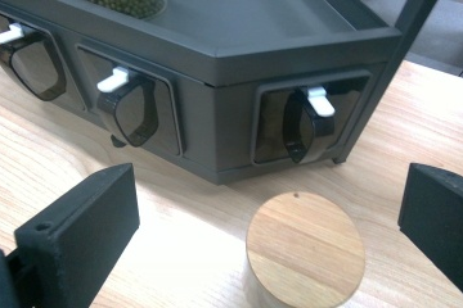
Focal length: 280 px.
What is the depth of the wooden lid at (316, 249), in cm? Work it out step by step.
Physical size: about 6.3 cm
Edge pixels: (246, 249), (363, 249)
Size in the image = 363 - 246 = 117 px
Distance from the camera = focal length * physical size / size in the image = 280 * 6.3 / 117 = 15.1 cm
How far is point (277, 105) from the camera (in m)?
0.183
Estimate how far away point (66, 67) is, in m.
0.213
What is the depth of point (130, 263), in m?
0.216
